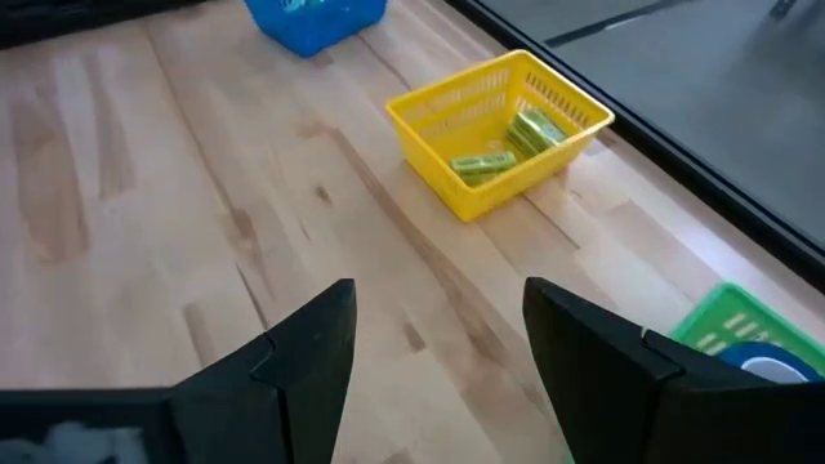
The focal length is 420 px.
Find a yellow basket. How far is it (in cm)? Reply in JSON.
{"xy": [496, 123], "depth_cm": 40.6}
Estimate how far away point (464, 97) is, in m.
0.372
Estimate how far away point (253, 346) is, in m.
0.070
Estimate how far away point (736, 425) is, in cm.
4.8
